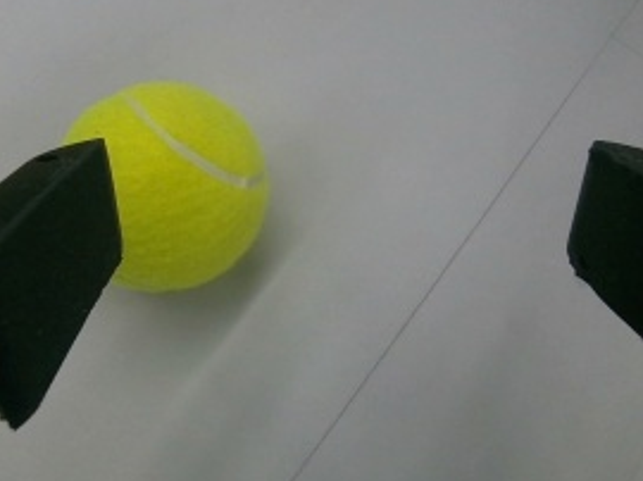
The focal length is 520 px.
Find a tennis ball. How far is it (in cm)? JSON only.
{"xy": [175, 184], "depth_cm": 14.2}
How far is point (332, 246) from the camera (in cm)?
20.0
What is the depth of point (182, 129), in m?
0.146
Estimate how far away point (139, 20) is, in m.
0.229
